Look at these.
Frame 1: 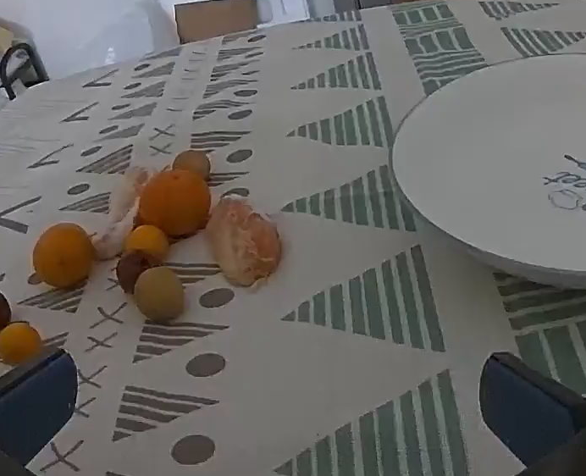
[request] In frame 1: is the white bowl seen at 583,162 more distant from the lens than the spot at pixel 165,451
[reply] Yes.
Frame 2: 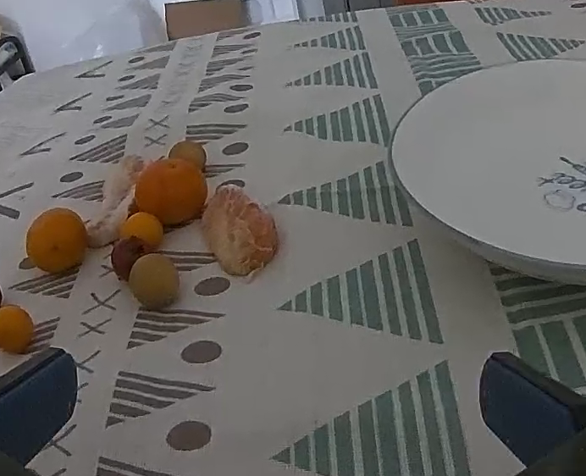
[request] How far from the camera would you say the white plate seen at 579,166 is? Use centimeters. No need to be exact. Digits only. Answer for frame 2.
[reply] 35
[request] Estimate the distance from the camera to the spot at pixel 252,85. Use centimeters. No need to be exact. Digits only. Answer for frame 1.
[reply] 53
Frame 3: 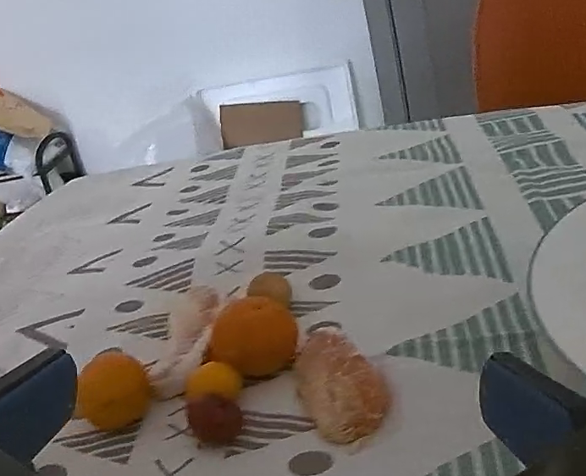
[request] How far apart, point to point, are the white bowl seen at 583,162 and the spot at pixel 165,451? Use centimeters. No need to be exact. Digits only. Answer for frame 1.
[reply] 28
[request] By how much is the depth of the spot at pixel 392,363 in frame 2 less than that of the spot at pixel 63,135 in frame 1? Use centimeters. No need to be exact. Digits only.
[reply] 29
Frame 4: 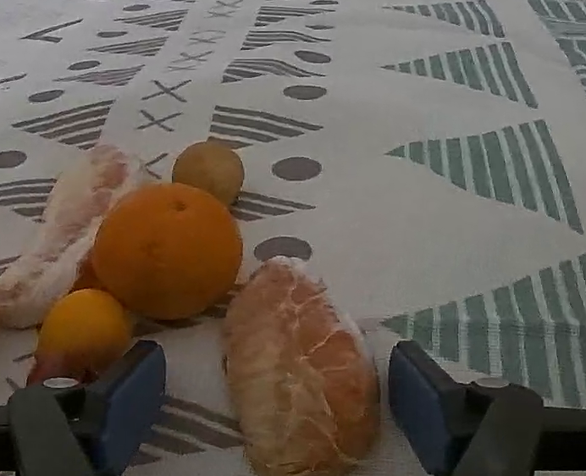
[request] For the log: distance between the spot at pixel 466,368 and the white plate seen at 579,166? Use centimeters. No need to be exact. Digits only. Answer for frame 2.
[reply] 16
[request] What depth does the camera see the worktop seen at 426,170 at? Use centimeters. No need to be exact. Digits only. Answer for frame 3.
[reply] 49
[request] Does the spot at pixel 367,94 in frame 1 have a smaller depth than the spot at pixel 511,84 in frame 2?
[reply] No.
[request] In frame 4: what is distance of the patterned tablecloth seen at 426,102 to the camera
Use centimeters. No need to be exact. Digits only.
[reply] 28
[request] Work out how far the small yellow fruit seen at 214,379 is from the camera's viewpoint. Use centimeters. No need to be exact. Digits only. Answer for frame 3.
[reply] 29
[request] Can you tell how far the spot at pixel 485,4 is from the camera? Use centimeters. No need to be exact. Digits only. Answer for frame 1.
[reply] 57
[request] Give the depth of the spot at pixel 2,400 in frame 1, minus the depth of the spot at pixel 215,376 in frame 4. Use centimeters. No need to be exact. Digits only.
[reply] -7
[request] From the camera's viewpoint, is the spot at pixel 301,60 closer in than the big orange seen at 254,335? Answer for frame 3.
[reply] No.
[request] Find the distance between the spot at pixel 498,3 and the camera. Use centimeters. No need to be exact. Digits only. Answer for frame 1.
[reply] 57
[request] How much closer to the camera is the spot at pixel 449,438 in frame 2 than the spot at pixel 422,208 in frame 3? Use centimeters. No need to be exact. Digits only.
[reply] 20
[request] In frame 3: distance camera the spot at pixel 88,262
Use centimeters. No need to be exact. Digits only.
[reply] 47
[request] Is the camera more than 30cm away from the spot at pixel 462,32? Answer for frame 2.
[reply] Yes.
